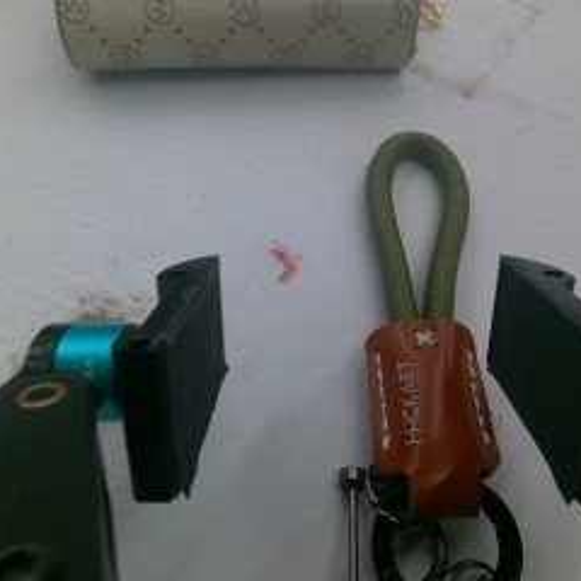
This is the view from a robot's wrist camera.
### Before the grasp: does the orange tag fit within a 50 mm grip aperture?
yes

